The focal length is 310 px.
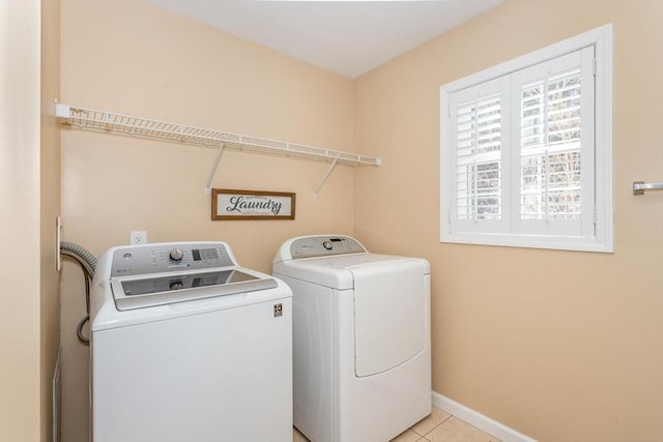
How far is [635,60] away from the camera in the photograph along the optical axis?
1.31m

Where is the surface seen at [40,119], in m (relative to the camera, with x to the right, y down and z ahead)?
(-0.76, -0.27, 0.82)

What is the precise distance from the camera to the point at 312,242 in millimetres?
2100

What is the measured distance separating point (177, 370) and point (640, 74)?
83.6 inches

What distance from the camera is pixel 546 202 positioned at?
157 cm

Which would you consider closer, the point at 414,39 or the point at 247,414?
the point at 247,414

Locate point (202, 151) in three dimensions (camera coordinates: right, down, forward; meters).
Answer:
(-0.78, -0.42, 1.90)

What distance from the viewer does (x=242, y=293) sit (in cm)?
126

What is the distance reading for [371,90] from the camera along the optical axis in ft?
8.32

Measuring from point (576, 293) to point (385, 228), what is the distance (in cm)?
122

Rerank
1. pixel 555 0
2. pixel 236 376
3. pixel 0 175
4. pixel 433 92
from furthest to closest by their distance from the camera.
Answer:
pixel 433 92 → pixel 555 0 → pixel 236 376 → pixel 0 175

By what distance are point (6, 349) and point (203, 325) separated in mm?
493

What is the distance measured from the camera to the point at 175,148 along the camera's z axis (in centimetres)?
181

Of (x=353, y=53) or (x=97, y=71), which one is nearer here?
(x=97, y=71)

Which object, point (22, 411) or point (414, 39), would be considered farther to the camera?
point (414, 39)

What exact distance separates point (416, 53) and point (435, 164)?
801mm

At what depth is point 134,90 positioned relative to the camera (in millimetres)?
1680

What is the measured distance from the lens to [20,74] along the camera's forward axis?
2.51 feet

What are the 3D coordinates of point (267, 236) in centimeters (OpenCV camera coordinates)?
(-44, 11, 217)

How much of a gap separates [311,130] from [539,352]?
1996mm

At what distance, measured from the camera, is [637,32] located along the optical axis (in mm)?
1300

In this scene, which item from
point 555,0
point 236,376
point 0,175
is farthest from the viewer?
point 555,0

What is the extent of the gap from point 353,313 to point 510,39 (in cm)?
167
